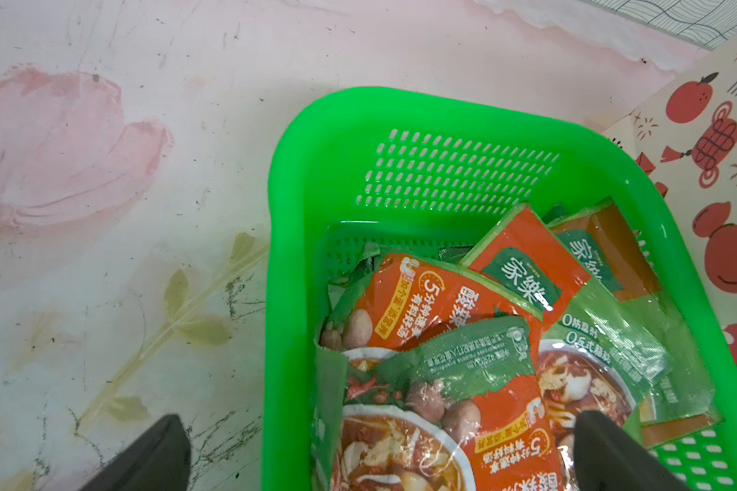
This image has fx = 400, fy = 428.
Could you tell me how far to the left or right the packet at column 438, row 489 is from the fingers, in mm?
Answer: 27 mm to the right
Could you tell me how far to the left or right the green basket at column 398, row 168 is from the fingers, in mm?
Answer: 11 mm to the right
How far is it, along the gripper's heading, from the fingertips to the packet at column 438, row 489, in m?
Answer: about 0.05 m
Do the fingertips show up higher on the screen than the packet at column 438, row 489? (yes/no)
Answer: yes
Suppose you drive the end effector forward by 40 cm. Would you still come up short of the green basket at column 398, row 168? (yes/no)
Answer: no
